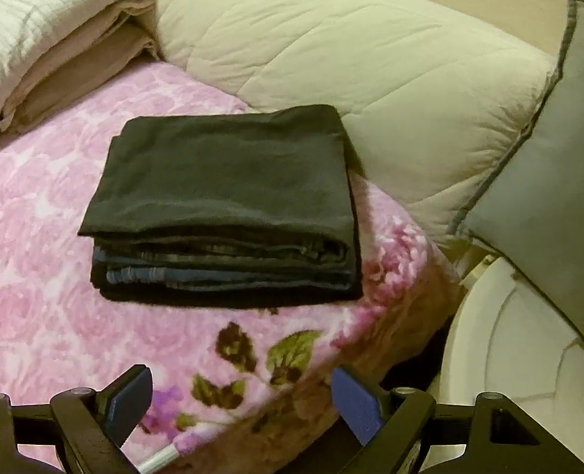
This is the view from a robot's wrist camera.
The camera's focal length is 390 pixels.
Operator: Distance from pixel (112, 465) to the grey cushion located at (578, 195)?
A) 1060 millimeters
B) 499 millimeters
Robot: B
Operator: Which of pixel (448, 63) and the grey cushion located at (578, 195) is at the greater distance from the camera?
A) the grey cushion located at (578, 195)
B) pixel (448, 63)
Robot: B
Operator: Which sits in front relative to the camera, pixel (230, 159) or pixel (118, 236)?
A) pixel (230, 159)
B) pixel (118, 236)
Robot: B
Operator: depth from camera for pixel (112, 465)
A) 55 millimeters
B) 101 millimeters
C) 30 millimeters
D) 17 millimeters
Robot: A
Operator: How far would I have to move to get from pixel (158, 360) to pixel (118, 236) in a straight line?
A) 167 millimeters
B) 92 millimeters
C) 28 millimeters
D) 51 millimeters
Robot: A
Operator: Is pixel (158, 360) more in the foreground than pixel (498, 456)?
A) No
B) Yes
Robot: A
Operator: Find the depth of pixel (349, 300).
A) 275 millimeters
B) 507 millimeters
Robot: B
